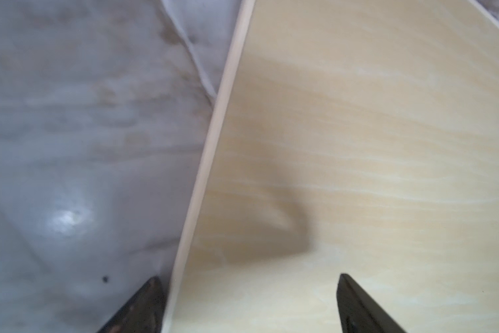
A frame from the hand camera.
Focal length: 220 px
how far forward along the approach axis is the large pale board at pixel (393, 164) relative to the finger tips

That'd be 43 millimeters.

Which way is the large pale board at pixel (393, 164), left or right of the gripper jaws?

Right, that's it.

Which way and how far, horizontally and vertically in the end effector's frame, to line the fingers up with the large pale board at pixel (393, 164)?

It's 76 millimeters to the right and 31 millimeters up.

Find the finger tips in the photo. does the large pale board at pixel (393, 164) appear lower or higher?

The large pale board at pixel (393, 164) is higher in the photo.

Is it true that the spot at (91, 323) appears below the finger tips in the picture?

Yes.

